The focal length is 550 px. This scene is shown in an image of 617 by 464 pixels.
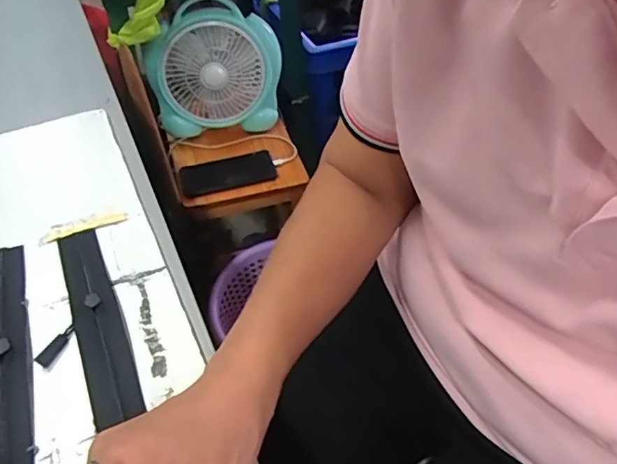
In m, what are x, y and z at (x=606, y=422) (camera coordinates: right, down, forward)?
(0.158, 0.101, 0.303)

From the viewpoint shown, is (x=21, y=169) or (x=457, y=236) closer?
(x=457, y=236)

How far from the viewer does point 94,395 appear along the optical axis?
338 millimetres

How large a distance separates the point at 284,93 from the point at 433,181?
75.9 centimetres

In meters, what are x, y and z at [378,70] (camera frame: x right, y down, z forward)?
(0.043, -0.100, 0.338)

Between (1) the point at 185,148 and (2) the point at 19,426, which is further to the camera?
(1) the point at 185,148

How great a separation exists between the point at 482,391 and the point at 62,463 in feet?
0.873

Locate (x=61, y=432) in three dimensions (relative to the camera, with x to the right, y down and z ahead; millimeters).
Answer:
(-148, 120, 325)

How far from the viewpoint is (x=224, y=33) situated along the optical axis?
94.2 centimetres

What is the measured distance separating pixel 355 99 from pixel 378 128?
0.025 metres

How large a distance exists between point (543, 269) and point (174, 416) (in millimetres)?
204

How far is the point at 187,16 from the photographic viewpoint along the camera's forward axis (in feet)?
2.974

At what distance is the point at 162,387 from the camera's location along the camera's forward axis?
34.6cm

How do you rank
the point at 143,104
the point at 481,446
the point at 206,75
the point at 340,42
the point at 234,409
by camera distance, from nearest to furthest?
the point at 234,409
the point at 481,446
the point at 143,104
the point at 206,75
the point at 340,42

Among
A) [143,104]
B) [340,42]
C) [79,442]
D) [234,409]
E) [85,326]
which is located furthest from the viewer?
[340,42]

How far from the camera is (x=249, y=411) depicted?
11.20 inches

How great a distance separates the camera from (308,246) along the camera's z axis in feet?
1.233

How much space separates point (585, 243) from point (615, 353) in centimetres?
6.3

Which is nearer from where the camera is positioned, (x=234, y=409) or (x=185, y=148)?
(x=234, y=409)

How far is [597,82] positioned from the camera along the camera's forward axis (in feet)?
0.674

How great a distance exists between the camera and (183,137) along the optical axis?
40.53 inches

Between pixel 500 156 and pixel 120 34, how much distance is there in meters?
0.740

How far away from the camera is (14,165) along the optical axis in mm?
541
